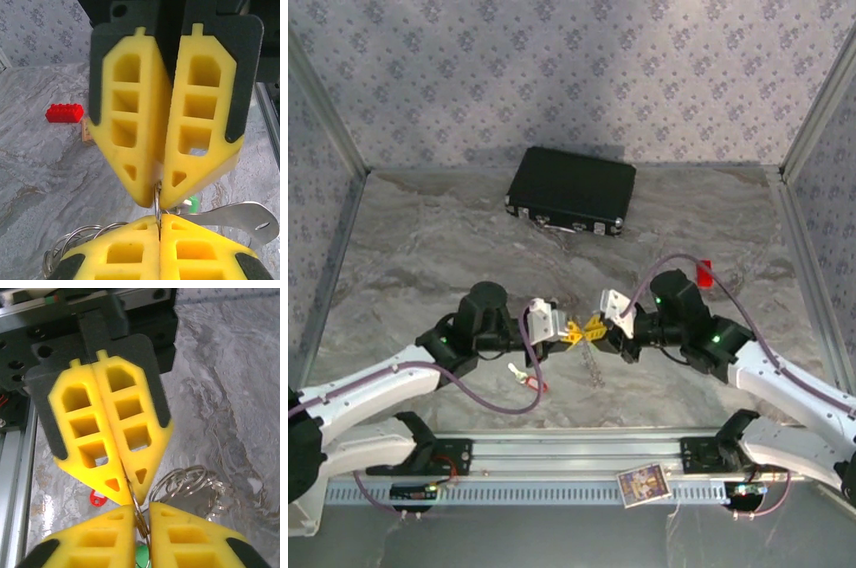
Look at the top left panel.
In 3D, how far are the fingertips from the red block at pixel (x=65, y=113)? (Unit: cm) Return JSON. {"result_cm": 39.6}
